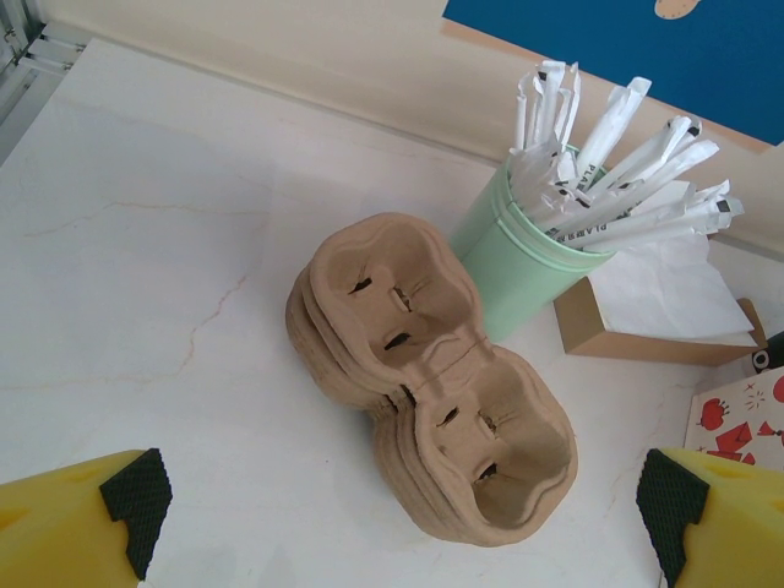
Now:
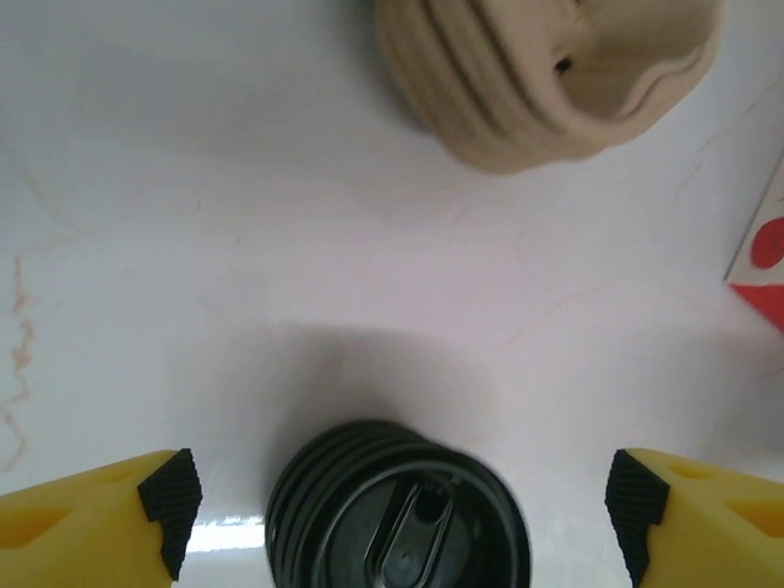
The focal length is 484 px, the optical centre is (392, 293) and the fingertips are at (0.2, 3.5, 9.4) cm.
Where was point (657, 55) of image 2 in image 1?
[542, 473]
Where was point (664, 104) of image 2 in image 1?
[549, 509]
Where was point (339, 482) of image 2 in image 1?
out of view
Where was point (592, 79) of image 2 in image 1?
[506, 486]
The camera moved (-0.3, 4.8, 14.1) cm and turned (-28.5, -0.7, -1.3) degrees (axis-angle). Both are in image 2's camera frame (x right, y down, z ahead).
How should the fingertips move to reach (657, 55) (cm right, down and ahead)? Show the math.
Match in image 1: (542, 473)
Lens distortion: small
Without the rotation = (542, 473) rotated by (28.5, 0.7, 1.3) degrees = (539, 228)
Disparity in y = 228 - 55 = 173 px
Pixels from centre = 228 - 293 = -65 px
Depth = (focal length * move down - pixels from centre * move ahead) / disparity = (484 * 4.8 - (-65) * 14.1) / 173 = (2323.2 - (-916.5)) / 173 = 3239.7 / 173 = 18.7 cm
Right of the camera ≈ 10.4 cm
Down from the camera ≈ -9.3 cm
From the fingertips = (right, down, depth) - fingertips = (10.4, -9.3, 18.7) - (0.2, 3.5, 9.4) = (10.2, -12.8, 9.3) cm
If I closed now, would that point be between the fingertips? no
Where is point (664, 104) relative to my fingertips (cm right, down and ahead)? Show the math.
Match in image 1: (549, 509)
Lens distortion: small
Without the rotation = (549, 509) rotated by (28.5, 0.7, 1.3) degrees = (540, 259)
Disparity in y = 259 - 104 = 155 px
Pixels from centre = 259 - 293 = -34 px
Depth = (focal length * move down - pixels from centre * move ahead) / disparity = (484 * 4.8 - (-34) * 14.1) / 155 = (2323.2 - (-479.4)) / 155 = 2802.6 / 155 = 18.1 cm
Right of the camera ≈ 10.3 cm
Down from the camera ≈ -7.2 cm
From the fingertips = (right, down, depth) - fingertips = (10.3, -7.2, 18.1) - (0.2, 3.5, 9.4) = (10.1, -10.7, 8.7) cm
If I closed now, would that point be between the fingertips? no
